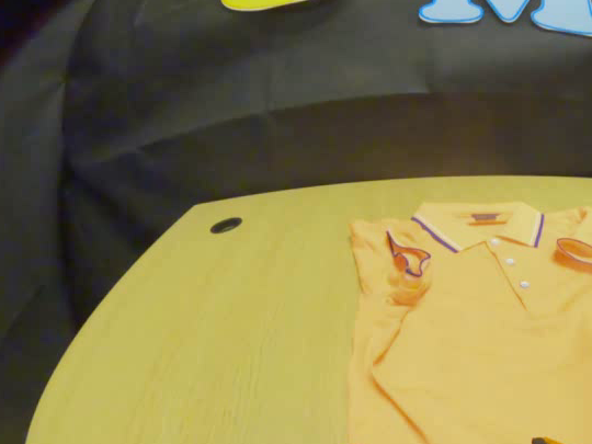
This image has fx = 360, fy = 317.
depth reading for the surface at (x=143, y=257): 23.5 inches.
the surface at (x=491, y=211) distance from viewpoint: 17.4 inches.
front-most of the surface at (x=403, y=226), the surface at (x=460, y=86): The surface at (x=403, y=226).
foreground pick, the surface at (x=566, y=408) vs the surface at (x=321, y=295): The surface at (x=566, y=408).
depth of the surface at (x=232, y=340): 12.6 inches.
